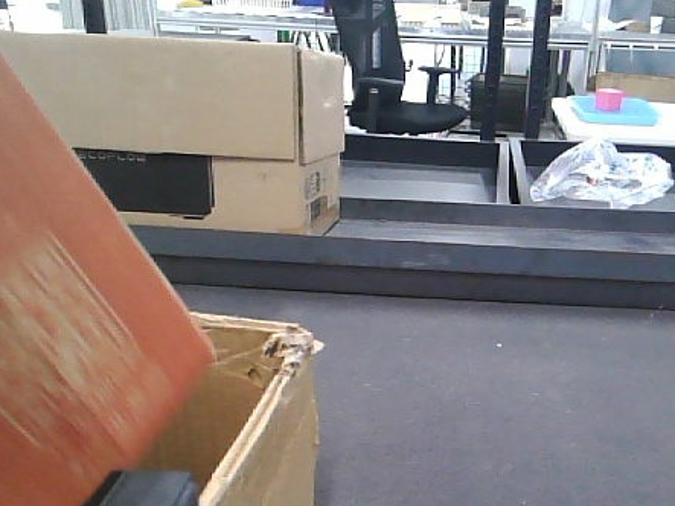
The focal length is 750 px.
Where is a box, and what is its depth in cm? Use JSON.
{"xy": [197, 133], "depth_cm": 89.5}
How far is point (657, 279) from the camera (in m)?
0.920
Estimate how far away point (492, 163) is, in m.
1.812
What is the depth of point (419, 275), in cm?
93.7
